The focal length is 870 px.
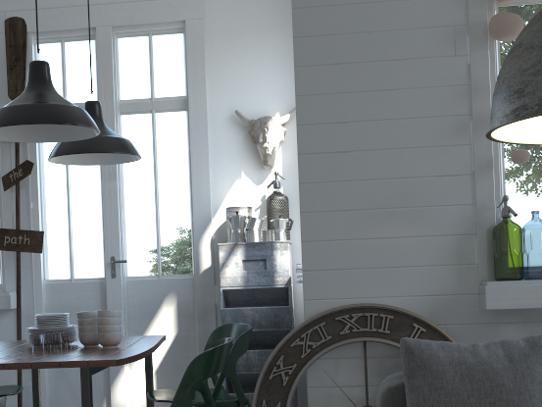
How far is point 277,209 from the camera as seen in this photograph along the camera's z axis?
6602 millimetres

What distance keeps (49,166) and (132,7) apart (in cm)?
143

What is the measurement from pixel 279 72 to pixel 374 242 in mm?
2792

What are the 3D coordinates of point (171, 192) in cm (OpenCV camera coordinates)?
(-80, -9, 693)

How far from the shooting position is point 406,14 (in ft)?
14.7

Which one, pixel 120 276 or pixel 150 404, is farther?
pixel 120 276

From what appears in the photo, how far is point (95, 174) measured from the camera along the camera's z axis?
22.9ft

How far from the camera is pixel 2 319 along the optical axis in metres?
6.86

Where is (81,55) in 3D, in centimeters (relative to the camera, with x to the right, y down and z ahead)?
(-153, -119, 704)

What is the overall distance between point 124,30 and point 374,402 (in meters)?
3.93

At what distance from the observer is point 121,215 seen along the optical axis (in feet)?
22.6

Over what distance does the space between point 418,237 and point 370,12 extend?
116 centimetres

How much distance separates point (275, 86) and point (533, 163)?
9.23 feet

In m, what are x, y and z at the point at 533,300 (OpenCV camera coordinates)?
(1.24, 0.46, 4.19)

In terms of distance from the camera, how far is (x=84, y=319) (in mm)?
4855

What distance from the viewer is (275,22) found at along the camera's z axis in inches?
272

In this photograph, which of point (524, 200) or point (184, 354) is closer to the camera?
point (524, 200)

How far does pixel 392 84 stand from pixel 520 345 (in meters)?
1.45

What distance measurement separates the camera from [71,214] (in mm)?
6951

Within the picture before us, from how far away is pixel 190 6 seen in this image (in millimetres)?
6943

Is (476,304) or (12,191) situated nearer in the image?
(476,304)

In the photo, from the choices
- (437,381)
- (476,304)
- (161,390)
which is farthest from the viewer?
(161,390)

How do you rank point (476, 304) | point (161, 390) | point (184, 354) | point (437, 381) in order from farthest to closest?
point (184, 354), point (161, 390), point (476, 304), point (437, 381)
